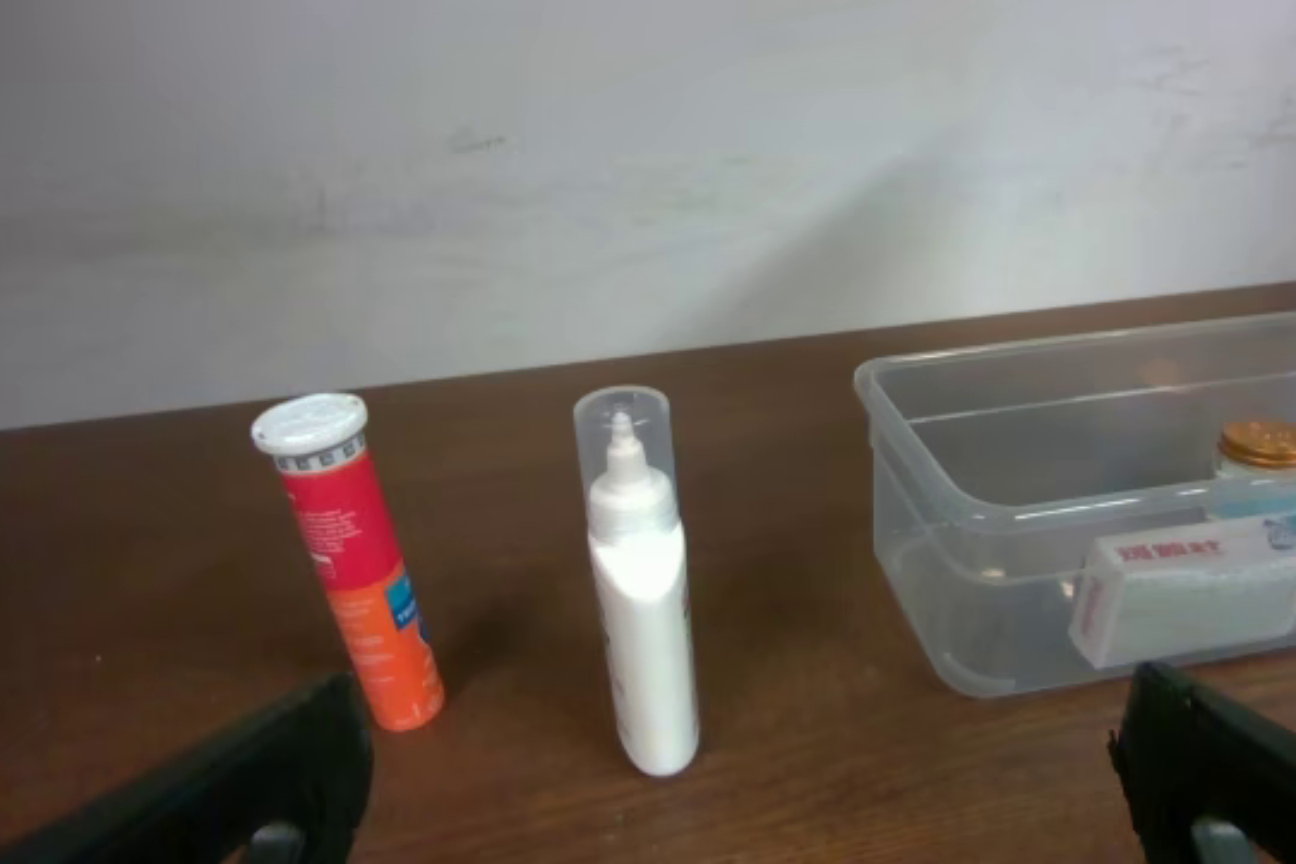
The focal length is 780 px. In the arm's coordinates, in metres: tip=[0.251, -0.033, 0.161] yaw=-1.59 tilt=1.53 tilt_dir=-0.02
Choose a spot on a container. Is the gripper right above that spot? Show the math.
Container: at (1045, 435)
Going straight down, the gripper lands: below the picture
Offset right in the picture ≈ 0.147 m
Offset up in the picture ≈ 0.280 m
Picture right, in the arm's axes = (cos(yaw), sin(yaw)) = (cos(-1.59), sin(-1.59)) = (-0.019, -1.000)
Picture up, in the arm's axes = (-sin(yaw), cos(yaw)) = (1.000, -0.019)
Move = offset right * picture right + offset up * picture up = 0.147 * (-0.019, -1.000) + 0.280 * (1.000, -0.019) = (0.277, -0.152) m
New position = tip + move = (0.251, -0.033) + (0.277, -0.152) = (0.528, -0.185) m
Distance to move = sqrt(0.277^2 + (-0.152)^2) = 0.316 m
Lined up (within 0.02 m)? 0.316 >= 0.02, so no
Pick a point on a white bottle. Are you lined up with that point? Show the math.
White bottle: at (634, 514)
Going straight down, the gripper lands: below the picture
Offset right in the picture ≈ -0.037 m
Offset up in the picture ≈ 0.130 m
Picture right, in the arm's axes = (cos(yaw), sin(yaw)) = (cos(-1.59), sin(-1.59)) = (-0.019, -1.000)
Picture up, in the arm's axes = (-sin(yaw), cos(yaw)) = (1.000, -0.019)
Move = offset right * picture right + offset up * picture up = -0.037 * (-0.019, -1.000) + 0.130 * (1.000, -0.019) = (0.131, 0.035) m
New position = tip + move = (0.251, -0.033) + (0.131, 0.035) = (0.382, 0.002) m
Distance to move = sqrt(0.131^2 + 0.035^2) = 0.136 m
Lined up (within 0.02 m)? 0.136 >= 0.02, so no
